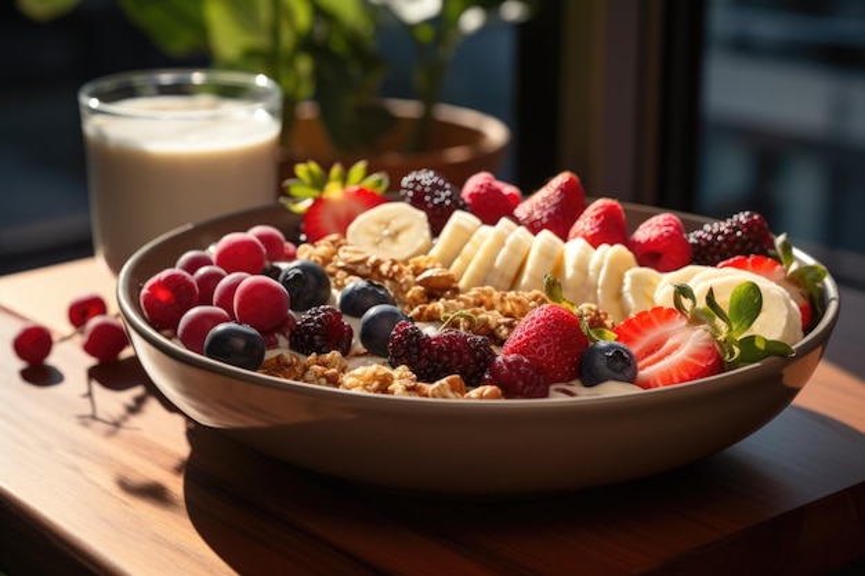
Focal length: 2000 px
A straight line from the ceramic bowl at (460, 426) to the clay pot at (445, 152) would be 20 inches long.
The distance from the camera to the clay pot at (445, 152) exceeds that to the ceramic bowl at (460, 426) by 19 inches.
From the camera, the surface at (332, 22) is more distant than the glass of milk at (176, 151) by 8 inches.
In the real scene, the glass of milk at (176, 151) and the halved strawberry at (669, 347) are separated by 11 inches, point to point.
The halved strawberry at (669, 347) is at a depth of 23 inches.
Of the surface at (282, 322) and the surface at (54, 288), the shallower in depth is the surface at (282, 322).
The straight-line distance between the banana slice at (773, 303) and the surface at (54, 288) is 12 inches.
